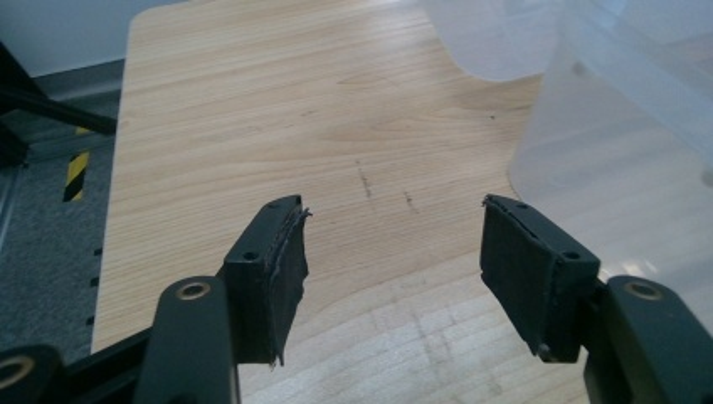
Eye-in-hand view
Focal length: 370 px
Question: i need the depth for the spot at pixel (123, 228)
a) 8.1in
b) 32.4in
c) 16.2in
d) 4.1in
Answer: a

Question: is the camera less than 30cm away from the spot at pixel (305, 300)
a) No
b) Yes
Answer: b

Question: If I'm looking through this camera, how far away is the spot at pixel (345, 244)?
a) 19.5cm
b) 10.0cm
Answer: a

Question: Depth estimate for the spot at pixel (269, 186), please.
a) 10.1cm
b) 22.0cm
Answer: b

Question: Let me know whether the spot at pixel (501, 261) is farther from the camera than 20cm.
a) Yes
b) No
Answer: b

